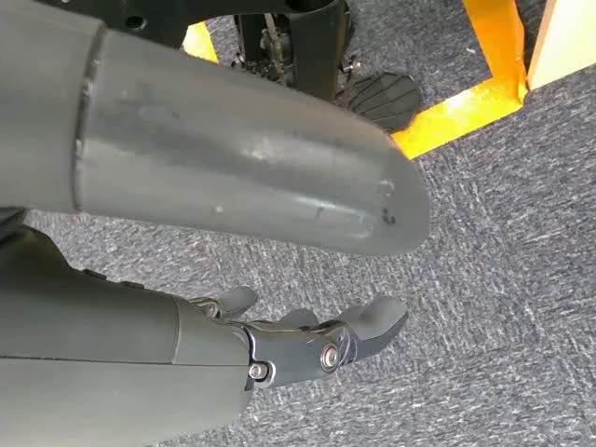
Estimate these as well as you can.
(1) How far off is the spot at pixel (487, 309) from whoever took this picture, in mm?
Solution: The camera is 592 millimetres from the spot at pixel (487, 309).
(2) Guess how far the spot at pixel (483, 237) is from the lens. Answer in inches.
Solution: Around 24 inches.
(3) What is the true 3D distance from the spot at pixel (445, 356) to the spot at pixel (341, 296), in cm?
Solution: Straight line: 18 centimetres.
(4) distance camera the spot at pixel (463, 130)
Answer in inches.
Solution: I'd estimate 24 inches.
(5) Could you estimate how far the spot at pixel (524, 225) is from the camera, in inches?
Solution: Depth: 23 inches.
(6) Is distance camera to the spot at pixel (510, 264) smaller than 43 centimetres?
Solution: no
